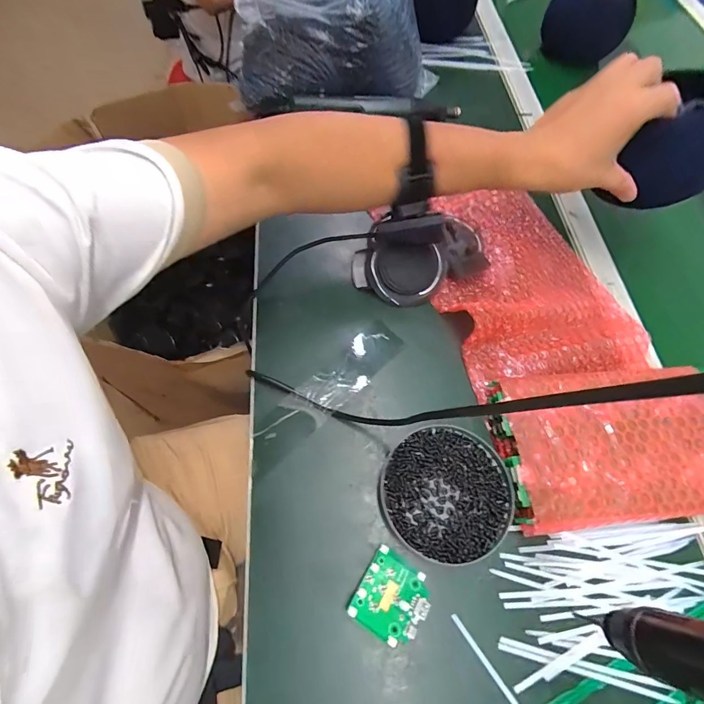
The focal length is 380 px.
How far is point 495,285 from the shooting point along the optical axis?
44.3cm

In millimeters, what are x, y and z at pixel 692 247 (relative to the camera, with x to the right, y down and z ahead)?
(489, -149, 550)

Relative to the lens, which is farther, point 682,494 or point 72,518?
point 682,494

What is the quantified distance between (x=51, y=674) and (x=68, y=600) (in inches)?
1.35

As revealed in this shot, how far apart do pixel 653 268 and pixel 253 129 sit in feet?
1.993

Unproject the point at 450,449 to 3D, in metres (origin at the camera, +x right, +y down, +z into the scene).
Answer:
(0.090, 0.090, 0.353)

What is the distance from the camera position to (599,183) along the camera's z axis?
361 millimetres

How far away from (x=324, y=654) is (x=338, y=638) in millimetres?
15

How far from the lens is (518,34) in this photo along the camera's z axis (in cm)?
63.5

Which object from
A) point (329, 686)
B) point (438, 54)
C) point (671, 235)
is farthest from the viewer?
point (438, 54)

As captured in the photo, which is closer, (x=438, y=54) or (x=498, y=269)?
(x=498, y=269)

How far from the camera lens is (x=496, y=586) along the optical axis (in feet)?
1.047

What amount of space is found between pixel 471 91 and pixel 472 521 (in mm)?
648

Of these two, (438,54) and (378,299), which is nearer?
(378,299)

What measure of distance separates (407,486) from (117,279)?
11.05 inches

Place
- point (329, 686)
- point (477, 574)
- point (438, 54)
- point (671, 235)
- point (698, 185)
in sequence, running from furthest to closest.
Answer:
point (438, 54), point (671, 235), point (698, 185), point (477, 574), point (329, 686)

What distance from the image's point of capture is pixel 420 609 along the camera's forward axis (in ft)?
1.002

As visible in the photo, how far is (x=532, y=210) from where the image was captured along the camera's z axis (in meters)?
0.490

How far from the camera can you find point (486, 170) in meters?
0.338

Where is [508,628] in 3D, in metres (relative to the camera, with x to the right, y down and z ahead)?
(0.126, 0.222, 0.308)

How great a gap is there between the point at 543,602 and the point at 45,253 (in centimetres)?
43.4

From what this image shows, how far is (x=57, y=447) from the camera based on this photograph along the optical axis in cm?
22.4

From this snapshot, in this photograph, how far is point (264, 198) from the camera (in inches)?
13.32
